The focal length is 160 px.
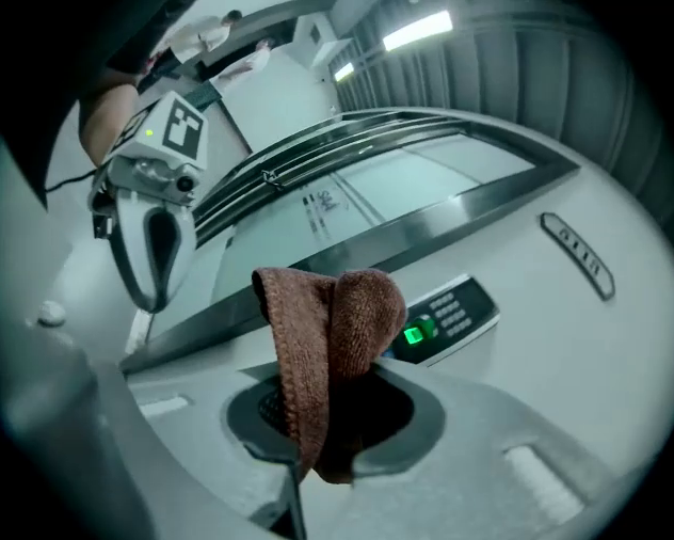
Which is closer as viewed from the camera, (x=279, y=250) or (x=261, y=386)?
(x=261, y=386)

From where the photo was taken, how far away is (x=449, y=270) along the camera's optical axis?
0.26 metres

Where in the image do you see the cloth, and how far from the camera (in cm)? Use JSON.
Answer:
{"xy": [332, 339], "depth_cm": 7.6}

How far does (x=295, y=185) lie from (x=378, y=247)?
31.59 inches

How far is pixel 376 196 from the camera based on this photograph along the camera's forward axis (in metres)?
0.55

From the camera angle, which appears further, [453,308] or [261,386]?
[453,308]

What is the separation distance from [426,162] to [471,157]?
257mm

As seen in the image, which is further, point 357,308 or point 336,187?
point 336,187

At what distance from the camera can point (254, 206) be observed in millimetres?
912

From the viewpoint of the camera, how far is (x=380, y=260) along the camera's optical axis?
0.887 feet

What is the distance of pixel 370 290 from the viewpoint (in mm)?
77

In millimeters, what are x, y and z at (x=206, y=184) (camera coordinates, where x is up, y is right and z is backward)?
(1434, -2190, -2076)

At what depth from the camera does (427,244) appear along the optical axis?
27.0cm

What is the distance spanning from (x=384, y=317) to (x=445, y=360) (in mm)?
191

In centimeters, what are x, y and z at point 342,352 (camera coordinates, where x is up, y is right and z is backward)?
(-4.0, 0.3, -7.3)

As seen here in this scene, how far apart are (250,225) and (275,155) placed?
4.073ft

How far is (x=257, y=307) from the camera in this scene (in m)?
0.29

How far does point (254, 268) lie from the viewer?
1.748 feet
